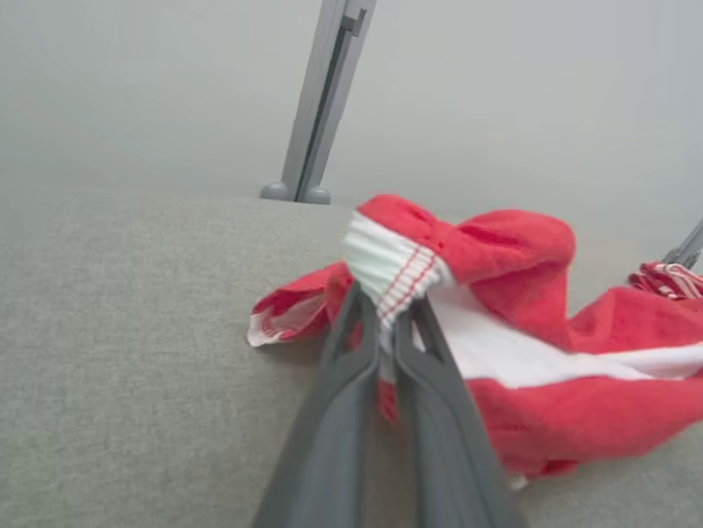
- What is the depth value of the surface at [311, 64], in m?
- about 0.605 metres
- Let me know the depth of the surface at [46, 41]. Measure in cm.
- about 51.0 centimetres
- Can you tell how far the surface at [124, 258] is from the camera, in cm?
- about 28.1 centimetres
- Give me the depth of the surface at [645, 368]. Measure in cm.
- about 14.0 centimetres
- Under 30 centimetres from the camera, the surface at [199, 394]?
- yes
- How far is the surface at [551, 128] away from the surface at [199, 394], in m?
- about 0.758 metres
